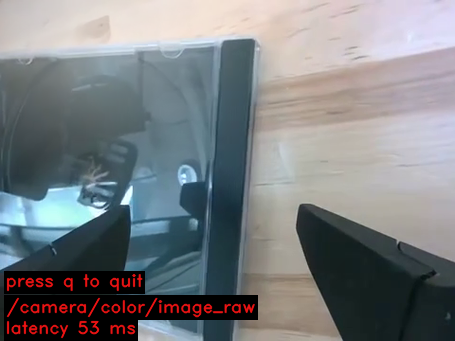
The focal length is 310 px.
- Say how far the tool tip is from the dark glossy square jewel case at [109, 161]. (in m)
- The gap is 0.065 m.
